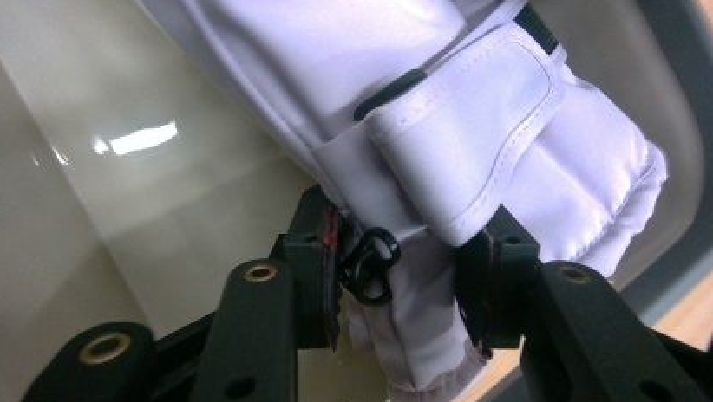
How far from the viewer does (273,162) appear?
0.15 meters

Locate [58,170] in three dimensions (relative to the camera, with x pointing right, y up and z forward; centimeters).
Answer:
(-10.5, 1.1, 13.2)

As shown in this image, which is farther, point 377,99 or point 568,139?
point 568,139

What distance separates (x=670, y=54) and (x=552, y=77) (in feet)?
0.21

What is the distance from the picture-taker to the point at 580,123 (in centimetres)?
11.2

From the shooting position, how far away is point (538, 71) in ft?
0.28

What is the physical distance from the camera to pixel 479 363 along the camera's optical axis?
9.4 centimetres

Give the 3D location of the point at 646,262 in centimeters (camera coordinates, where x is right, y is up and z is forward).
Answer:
(8.0, -1.7, 10.3)

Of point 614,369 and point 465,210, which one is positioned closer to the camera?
point 614,369

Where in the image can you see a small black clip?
(370, 267)

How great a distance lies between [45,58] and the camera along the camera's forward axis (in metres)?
0.14

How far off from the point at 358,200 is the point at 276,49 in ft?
0.12

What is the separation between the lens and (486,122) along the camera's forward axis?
0.261 ft

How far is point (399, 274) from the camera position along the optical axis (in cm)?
9.1

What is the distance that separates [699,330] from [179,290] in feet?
0.88

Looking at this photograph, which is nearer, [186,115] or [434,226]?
[434,226]

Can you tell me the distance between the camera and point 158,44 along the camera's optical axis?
14.7cm

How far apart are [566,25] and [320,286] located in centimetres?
13.1
